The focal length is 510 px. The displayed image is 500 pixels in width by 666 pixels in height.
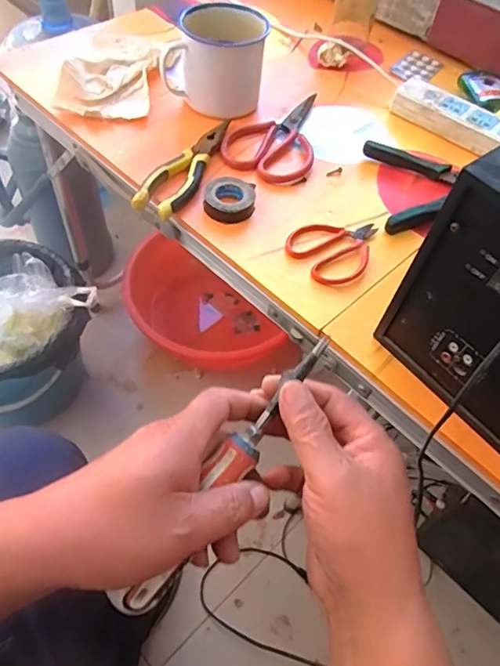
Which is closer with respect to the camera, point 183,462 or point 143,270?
point 183,462

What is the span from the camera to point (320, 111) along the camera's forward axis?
670 mm

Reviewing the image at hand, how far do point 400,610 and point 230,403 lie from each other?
0.451ft

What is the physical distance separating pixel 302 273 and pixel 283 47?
0.436 metres

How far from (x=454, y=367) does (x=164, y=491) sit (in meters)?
0.266

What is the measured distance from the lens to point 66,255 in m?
0.971

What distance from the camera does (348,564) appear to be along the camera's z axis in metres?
0.255

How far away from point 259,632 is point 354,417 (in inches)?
24.59

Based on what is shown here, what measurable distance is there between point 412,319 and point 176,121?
38.3 centimetres

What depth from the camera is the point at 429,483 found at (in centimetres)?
90.9

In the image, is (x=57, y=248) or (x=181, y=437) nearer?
(x=181, y=437)

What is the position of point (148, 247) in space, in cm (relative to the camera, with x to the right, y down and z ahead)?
(-21.7, -18.3, 108.9)

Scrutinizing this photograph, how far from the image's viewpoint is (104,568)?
240 millimetres

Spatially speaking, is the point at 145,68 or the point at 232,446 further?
the point at 145,68

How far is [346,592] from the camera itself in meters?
0.258

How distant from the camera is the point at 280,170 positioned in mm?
592

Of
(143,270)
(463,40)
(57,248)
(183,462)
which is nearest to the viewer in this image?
(183,462)

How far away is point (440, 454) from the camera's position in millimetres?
443

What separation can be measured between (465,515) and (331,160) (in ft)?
1.756

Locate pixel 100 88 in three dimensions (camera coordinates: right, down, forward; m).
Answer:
(-0.185, -0.303, 0.632)

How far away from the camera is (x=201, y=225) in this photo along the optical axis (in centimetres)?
53.7

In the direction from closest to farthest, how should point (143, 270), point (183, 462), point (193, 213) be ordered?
point (183, 462) → point (193, 213) → point (143, 270)

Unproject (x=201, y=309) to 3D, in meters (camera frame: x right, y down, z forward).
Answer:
(-0.110, -0.054, 1.142)
